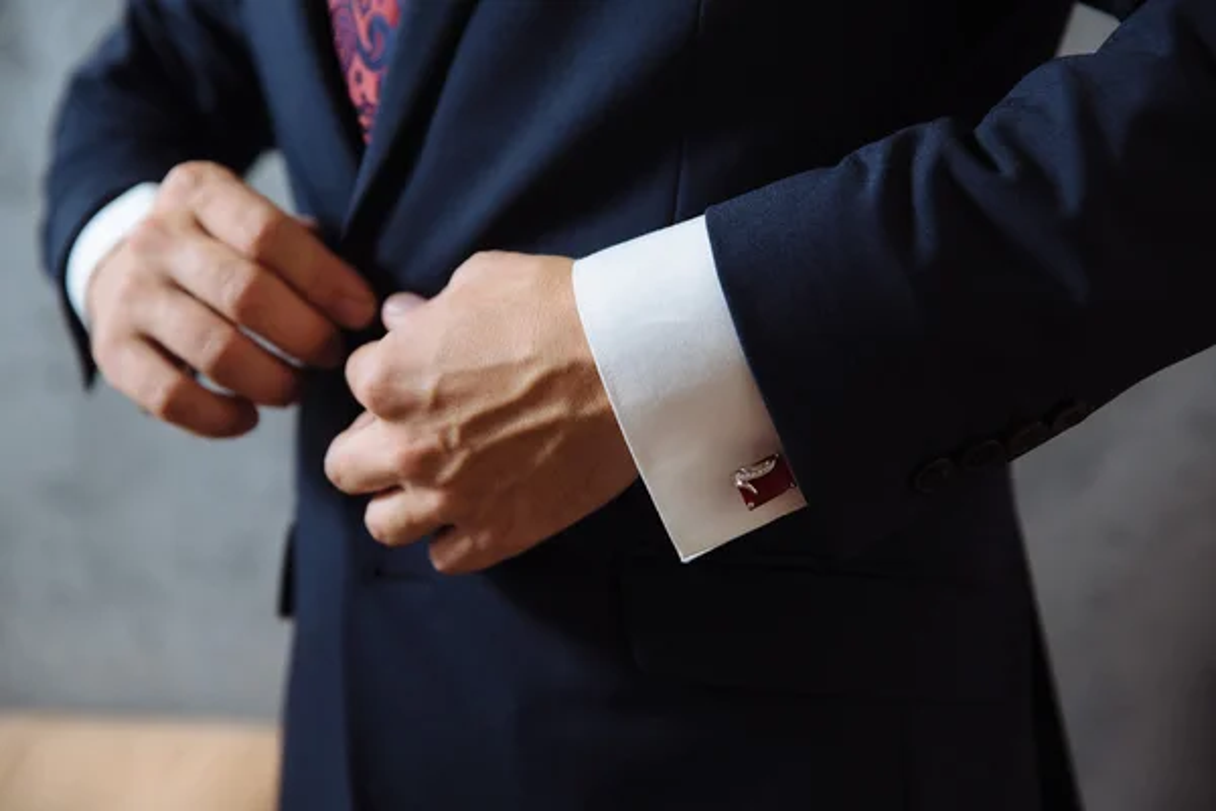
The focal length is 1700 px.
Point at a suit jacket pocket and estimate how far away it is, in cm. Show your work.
Position in the image: (825, 633)
Edges: (627, 617), (1028, 649)
Size in the image = √((1028 − 627)² + (649 − 617)²) = 402 px
Physical size ≈ 14.0 cm
Distance from the camera = focal length × physical size ÷ size in the image = 1700 × 14.0 ÷ 402 = 59.2 cm
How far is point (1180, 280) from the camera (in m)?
0.51
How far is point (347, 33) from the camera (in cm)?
63.8
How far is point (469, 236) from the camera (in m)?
0.59
